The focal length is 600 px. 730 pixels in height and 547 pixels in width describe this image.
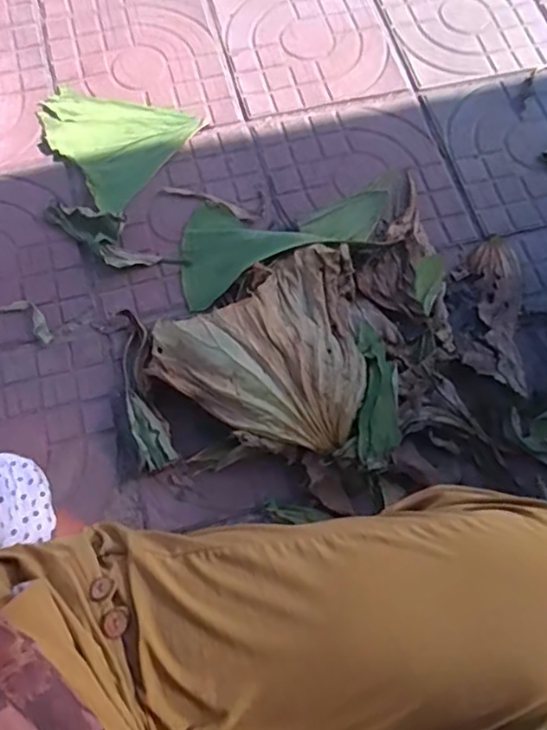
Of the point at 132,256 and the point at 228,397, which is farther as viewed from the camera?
the point at 132,256

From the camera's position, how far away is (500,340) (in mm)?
855

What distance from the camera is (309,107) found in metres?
1.045

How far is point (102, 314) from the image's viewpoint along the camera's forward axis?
87.8cm

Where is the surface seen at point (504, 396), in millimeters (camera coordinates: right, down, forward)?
(314, 41, 848)

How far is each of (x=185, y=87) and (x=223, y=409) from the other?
61.8 cm

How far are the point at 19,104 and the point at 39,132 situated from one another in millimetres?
76

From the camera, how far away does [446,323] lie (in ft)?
2.872

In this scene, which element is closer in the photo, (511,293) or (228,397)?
(228,397)

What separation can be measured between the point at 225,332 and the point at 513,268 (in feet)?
1.527

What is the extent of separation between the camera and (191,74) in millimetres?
1034

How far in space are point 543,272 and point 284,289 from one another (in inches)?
17.21

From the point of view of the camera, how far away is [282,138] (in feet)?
3.335

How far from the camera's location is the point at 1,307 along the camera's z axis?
2.835 ft

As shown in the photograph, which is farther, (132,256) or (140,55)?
(140,55)

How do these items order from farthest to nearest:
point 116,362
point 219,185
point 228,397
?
point 219,185 → point 116,362 → point 228,397

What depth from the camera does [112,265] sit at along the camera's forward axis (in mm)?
890

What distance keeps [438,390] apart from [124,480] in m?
0.444

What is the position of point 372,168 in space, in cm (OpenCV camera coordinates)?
(16.6, -33.2, 99.9)

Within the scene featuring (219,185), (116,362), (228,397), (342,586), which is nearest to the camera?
(342,586)

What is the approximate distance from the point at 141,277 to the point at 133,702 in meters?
0.639

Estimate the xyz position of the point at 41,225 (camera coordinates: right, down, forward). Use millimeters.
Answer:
(-367, -220, 905)

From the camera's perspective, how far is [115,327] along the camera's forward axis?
0.869 m
